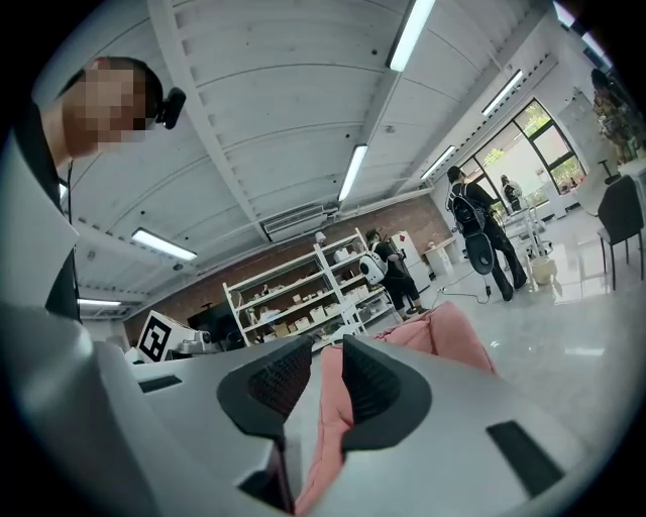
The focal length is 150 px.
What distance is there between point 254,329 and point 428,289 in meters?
4.52

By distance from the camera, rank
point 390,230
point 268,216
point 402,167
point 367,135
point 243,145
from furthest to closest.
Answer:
point 390,230 → point 402,167 → point 268,216 → point 367,135 → point 243,145

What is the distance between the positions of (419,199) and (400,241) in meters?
2.72

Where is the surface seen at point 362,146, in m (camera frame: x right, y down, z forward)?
(0.526, -1.652, 1.818)

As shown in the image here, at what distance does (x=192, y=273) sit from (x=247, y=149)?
3634 mm

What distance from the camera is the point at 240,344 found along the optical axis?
232.8 centimetres

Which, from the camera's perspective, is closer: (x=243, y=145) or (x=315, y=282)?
(x=243, y=145)

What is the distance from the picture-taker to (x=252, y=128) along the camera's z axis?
1.32 metres

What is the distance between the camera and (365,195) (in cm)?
425.6

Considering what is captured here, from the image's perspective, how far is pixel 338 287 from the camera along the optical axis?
3.21m

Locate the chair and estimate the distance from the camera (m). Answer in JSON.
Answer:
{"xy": [444, 332], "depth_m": 0.515}

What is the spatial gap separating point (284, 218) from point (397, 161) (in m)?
3.05

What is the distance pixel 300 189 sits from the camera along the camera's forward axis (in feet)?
9.41

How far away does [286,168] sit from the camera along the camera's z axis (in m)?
2.18

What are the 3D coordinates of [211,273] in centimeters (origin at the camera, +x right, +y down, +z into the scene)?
(-309.0, 25.8, 356.2)

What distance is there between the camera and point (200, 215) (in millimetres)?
2118

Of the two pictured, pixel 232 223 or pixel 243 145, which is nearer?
pixel 243 145

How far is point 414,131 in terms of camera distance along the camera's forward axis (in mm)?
2232
